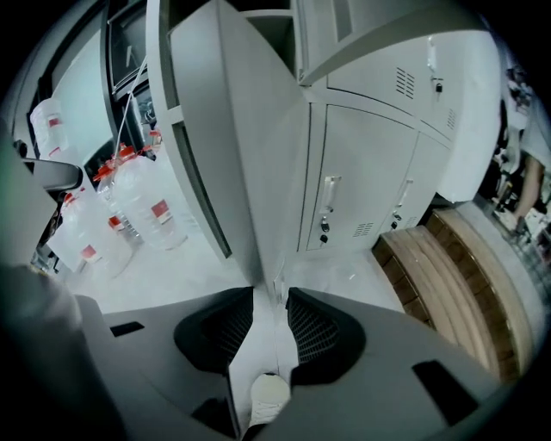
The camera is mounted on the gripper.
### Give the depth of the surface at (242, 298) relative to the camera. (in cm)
I'd say 9.1 cm.

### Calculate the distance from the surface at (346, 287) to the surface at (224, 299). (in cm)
Best guess: 44.8 cm.

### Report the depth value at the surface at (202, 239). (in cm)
It's 58.4 cm away.

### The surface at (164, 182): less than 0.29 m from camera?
No.

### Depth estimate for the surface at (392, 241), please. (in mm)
It's about 384 mm away.

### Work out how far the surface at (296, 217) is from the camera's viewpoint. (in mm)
Approximately 344 mm.

